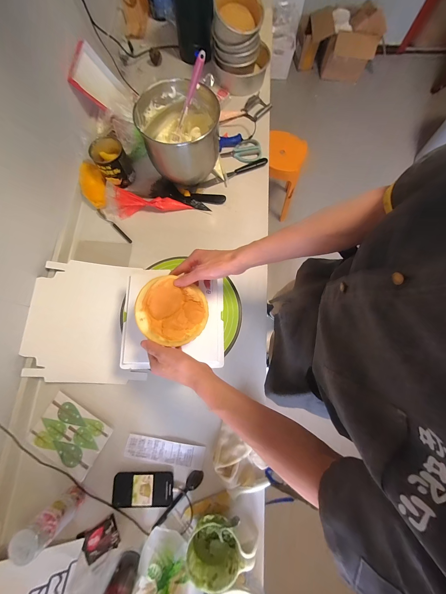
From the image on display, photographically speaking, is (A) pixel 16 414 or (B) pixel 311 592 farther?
(B) pixel 311 592

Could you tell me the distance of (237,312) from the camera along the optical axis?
573 mm

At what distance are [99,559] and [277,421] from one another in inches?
24.10

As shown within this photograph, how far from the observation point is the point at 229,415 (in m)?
0.346

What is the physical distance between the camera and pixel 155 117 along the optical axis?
68.6cm

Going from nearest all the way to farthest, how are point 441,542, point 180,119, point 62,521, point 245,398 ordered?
point 441,542 < point 245,398 < point 62,521 < point 180,119

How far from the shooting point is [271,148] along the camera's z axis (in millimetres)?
1217

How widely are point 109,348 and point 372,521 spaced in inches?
25.45

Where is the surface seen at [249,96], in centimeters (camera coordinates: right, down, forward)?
(10.3, -77.6, 88.7)

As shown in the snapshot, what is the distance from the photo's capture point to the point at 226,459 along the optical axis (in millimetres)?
576

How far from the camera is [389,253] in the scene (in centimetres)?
24.8

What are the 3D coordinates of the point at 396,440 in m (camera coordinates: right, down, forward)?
(0.147, 0.122, 0.194)

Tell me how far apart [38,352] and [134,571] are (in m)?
0.564

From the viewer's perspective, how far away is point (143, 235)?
0.754m

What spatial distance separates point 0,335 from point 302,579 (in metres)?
1.761

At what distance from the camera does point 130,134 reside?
2.563 feet

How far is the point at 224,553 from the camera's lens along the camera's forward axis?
523mm

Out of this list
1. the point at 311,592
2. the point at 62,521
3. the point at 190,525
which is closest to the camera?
the point at 62,521

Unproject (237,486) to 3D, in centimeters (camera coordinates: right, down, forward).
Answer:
(3.7, 46.2, 56.0)

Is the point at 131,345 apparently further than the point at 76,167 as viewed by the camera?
No

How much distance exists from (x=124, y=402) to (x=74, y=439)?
6.04 inches

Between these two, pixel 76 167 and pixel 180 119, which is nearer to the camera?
pixel 180 119

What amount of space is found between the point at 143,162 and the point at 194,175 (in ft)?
0.727
